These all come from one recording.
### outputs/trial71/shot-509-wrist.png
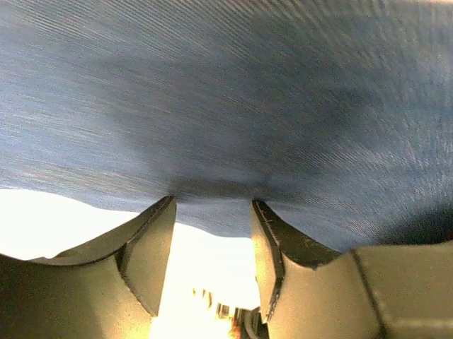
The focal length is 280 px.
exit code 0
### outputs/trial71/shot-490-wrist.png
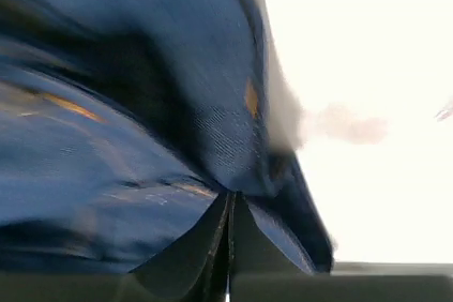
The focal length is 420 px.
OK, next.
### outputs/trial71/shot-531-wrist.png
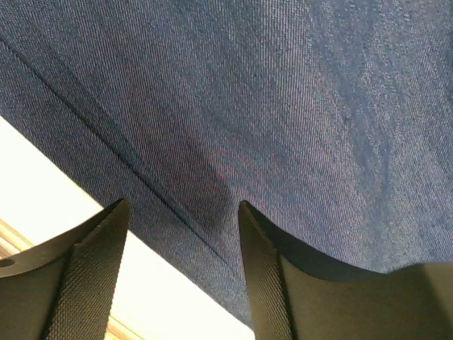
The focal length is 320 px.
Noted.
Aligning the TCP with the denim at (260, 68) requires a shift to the right.
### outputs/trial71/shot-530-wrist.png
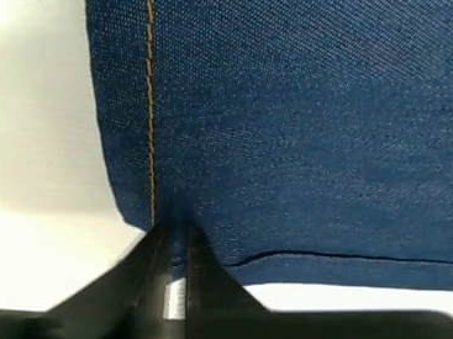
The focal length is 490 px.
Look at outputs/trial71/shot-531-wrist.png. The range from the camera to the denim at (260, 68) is 5 in.
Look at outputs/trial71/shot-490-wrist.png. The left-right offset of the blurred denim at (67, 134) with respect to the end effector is 3 in left.
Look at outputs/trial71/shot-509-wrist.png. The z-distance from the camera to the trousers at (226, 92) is 3 in.
